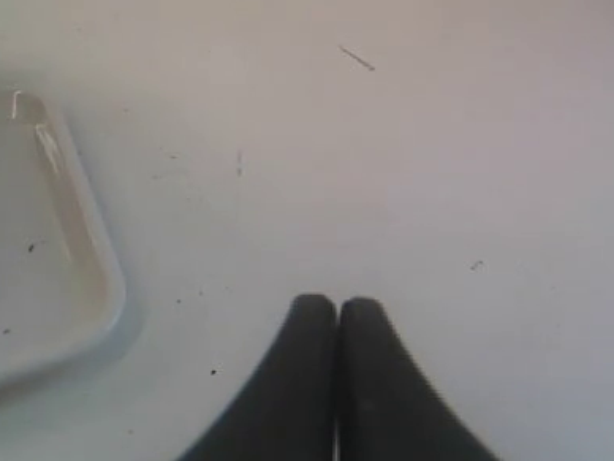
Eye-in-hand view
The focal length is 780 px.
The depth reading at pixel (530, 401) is 29 centimetres.
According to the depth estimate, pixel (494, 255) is 35 centimetres from the camera.
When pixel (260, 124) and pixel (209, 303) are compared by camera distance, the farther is pixel (260, 124).
